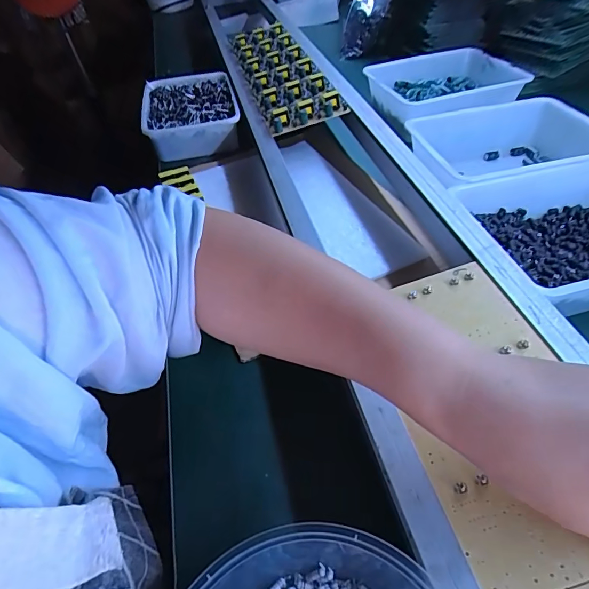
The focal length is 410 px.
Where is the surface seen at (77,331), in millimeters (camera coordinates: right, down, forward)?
(-103, 17, 195)

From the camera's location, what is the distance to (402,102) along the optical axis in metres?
0.59

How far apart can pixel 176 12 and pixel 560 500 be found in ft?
4.96

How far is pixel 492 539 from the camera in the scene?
212 millimetres

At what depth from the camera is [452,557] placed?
0.690ft

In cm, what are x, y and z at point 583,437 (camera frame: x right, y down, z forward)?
(11.2, 5.5, 15.9)

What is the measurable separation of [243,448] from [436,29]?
31.31 inches

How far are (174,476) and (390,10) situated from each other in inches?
35.39

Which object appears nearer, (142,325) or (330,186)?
(142,325)

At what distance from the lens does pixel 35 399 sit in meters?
0.19

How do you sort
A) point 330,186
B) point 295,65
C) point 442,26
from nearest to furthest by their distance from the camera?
point 330,186, point 295,65, point 442,26

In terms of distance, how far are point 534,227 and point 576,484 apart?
34.5 cm

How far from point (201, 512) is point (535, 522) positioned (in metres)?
0.21

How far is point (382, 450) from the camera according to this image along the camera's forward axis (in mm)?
250

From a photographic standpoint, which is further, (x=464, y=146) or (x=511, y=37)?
(x=511, y=37)

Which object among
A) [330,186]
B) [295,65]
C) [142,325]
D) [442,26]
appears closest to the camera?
[142,325]

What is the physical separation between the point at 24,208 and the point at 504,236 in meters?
0.39

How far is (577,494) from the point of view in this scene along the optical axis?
161mm

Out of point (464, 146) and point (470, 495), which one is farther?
point (464, 146)

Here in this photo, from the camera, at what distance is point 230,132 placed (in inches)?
24.38

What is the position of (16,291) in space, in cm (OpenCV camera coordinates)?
(-12.0, -0.1, 17.8)

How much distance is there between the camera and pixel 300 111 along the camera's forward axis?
539 mm

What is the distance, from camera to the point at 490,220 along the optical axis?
429mm
